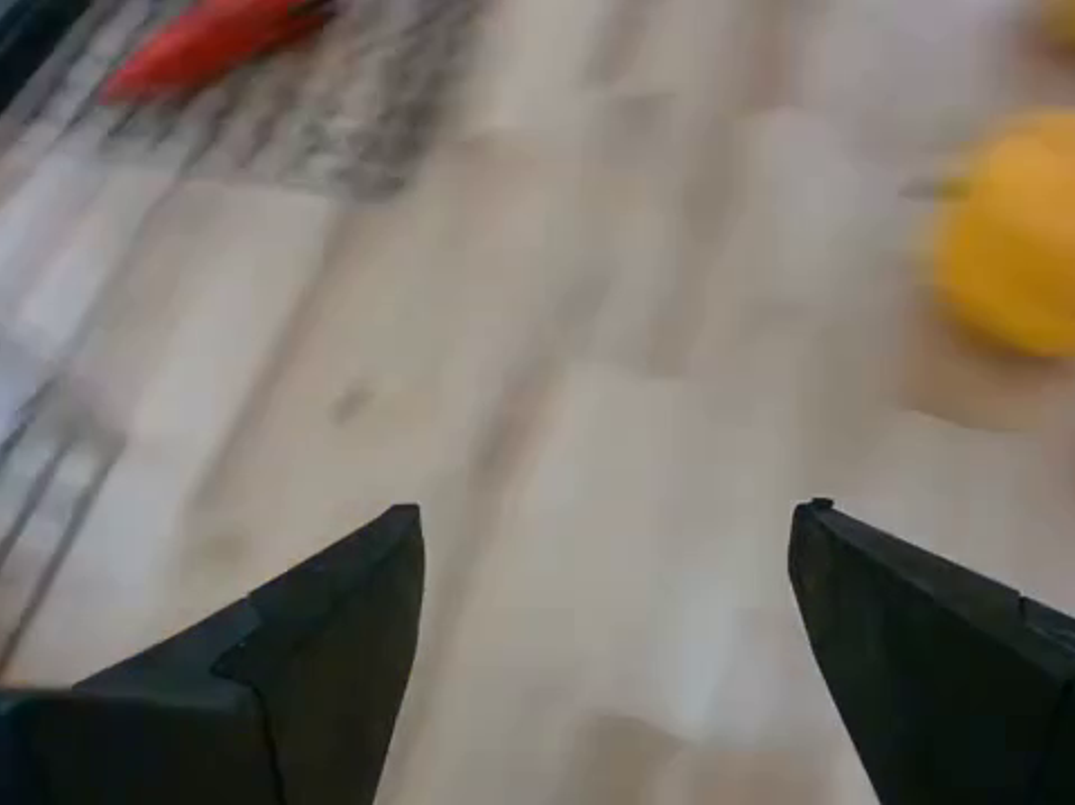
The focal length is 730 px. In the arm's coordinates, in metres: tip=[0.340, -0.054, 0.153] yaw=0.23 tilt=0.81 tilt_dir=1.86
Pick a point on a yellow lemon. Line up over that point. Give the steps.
Yellow lemon: pixel (1073, 218)
Spot straight below the gripper: (606, 669)
Gap right in the picture ≈ 0.158 m
Gap up in the picture ≈ 0.129 m
Picture right, in the arm's axes = (cos(yaw), sin(yaw)) = (cos(0.23), sin(0.23)) = (0.974, 0.228)
Picture up, in the arm's axes = (-sin(yaw), cos(yaw)) = (-0.228, 0.974)
Move = gap right · picture right + gap up · picture up = 0.158 · (0.974, 0.228) + 0.129 · (-0.228, 0.974) = (0.124, 0.162) m
Target = tip + move = (0.340, -0.054) + (0.124, 0.162) = (0.464, 0.108) m
Distance to move = √(0.124² + 0.162²) = 0.204 m
Lined up already (within 0.02 m)? 0.204 ≥ 0.02, so no
